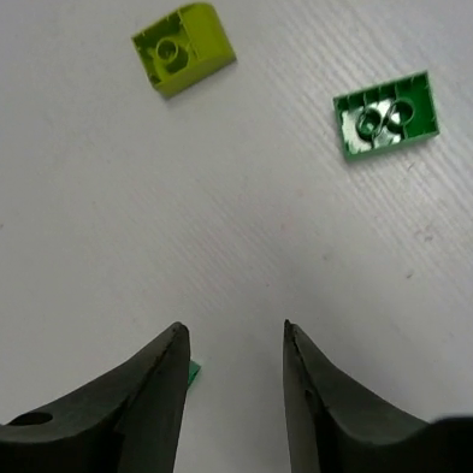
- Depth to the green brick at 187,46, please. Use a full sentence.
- The green brick at 187,46 has a depth from the camera of 0.260 metres.
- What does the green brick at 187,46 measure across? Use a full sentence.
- The green brick at 187,46 has a width of 0.049 metres.
